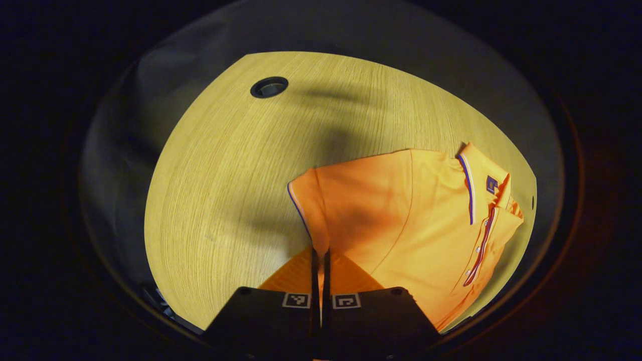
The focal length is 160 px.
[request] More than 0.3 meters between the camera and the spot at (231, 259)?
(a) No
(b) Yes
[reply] (a)
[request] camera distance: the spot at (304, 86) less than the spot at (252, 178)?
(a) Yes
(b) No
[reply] (b)
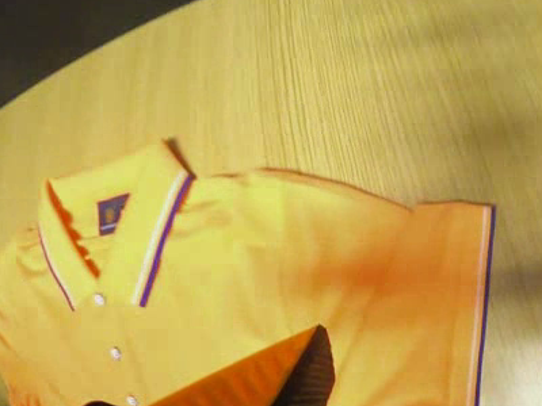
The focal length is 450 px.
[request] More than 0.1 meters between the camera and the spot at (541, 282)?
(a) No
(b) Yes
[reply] (b)
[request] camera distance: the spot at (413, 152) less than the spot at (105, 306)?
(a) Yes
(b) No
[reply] (a)
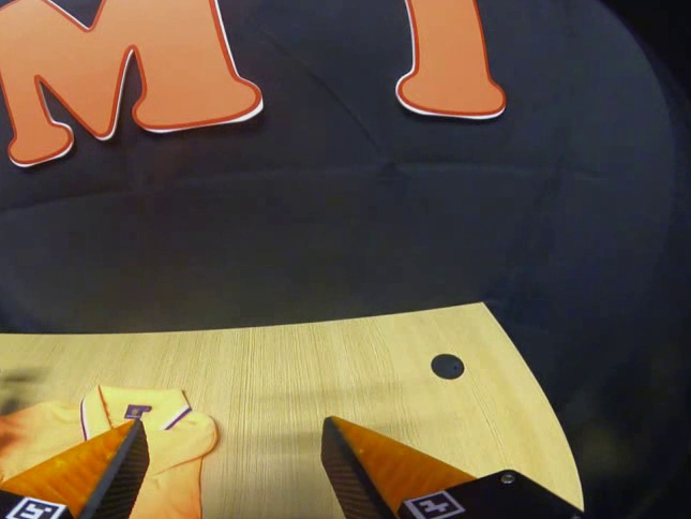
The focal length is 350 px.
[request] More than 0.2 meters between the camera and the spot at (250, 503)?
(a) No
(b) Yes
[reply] (b)
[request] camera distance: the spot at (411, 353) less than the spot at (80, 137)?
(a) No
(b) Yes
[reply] (a)
